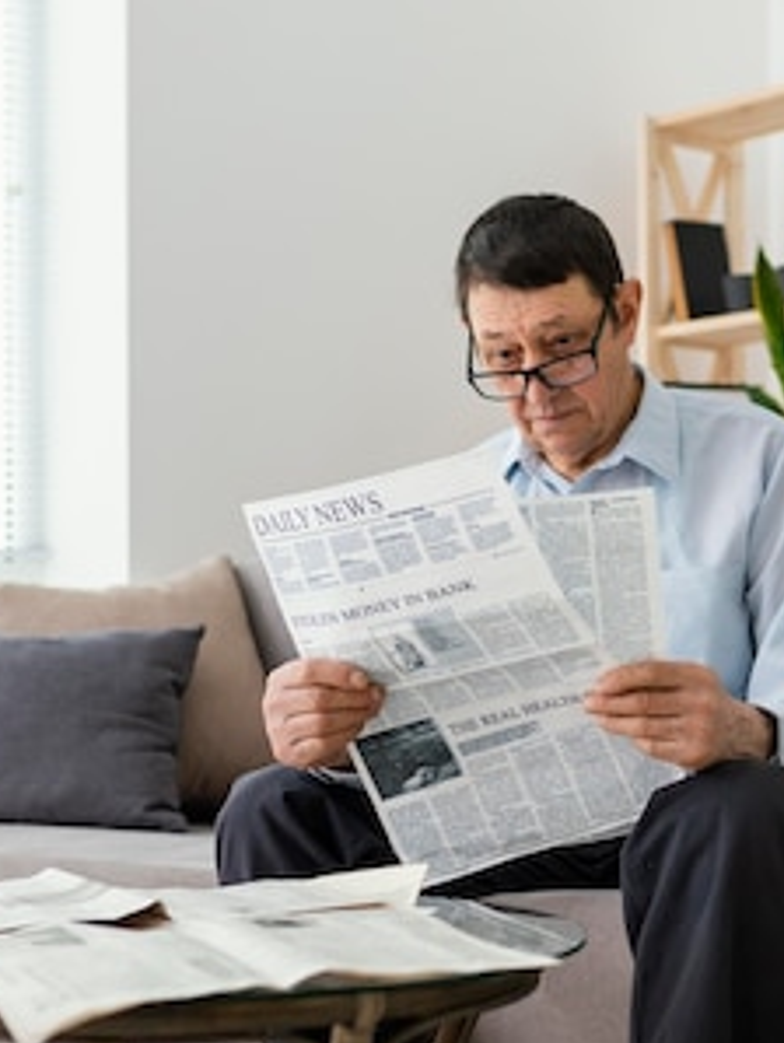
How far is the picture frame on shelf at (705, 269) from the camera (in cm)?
375.8
